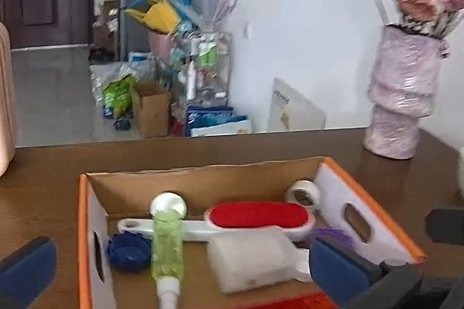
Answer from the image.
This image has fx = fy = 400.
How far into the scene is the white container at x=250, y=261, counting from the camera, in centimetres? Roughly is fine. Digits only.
38
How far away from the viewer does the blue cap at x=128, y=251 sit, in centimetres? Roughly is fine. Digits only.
42
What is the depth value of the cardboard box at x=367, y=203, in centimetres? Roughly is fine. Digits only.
43
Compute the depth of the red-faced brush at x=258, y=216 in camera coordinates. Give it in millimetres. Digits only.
464
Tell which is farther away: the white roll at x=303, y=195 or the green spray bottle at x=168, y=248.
white roll
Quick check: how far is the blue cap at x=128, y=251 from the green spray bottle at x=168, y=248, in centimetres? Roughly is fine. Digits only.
4
